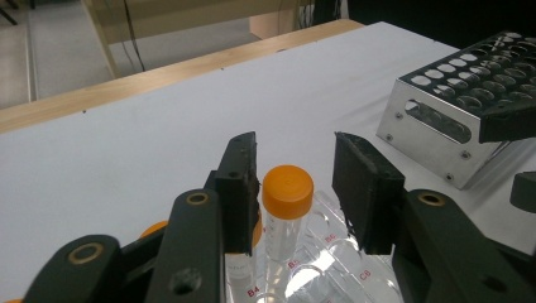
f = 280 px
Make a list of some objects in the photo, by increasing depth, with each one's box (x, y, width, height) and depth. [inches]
orange-capped plastic tube: [262, 165, 52, 55]; 4.2 in
metal test tube rack: [377, 32, 159, 157]; 9.4 in

